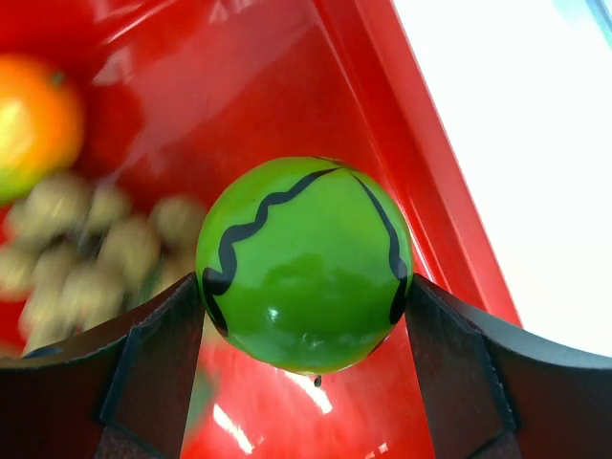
Operator: What's the minimum gripper opening that fits around the green fruit?
Robot: 7.0 centimetres
Operator: Given the green fruit and the red tray, return the one closer to the camera.
Robot: the green fruit
